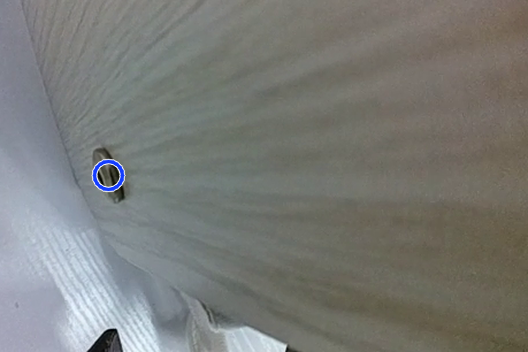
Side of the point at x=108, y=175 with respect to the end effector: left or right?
Left
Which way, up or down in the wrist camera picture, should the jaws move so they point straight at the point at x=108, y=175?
Up
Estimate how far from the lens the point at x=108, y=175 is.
Approx. 0.075 meters
